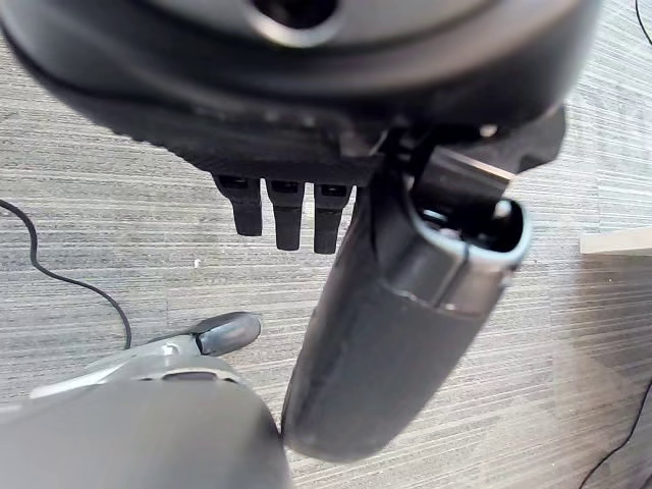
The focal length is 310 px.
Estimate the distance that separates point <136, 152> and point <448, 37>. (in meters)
0.692 m
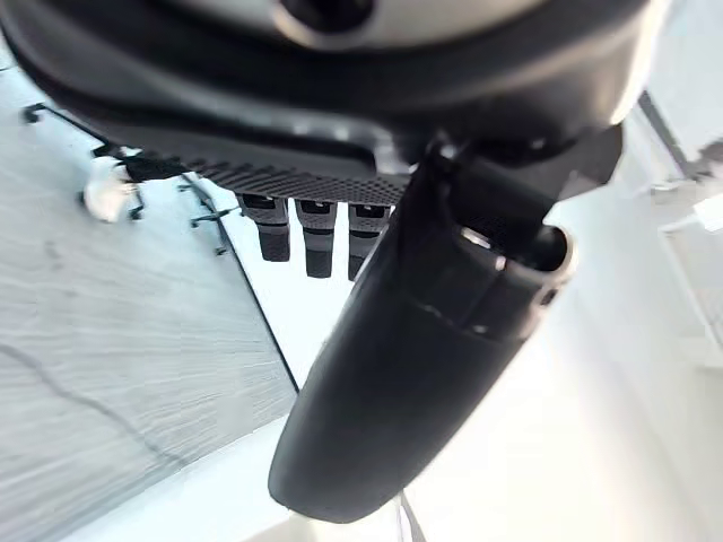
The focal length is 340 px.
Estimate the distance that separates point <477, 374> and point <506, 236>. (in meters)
0.025 m
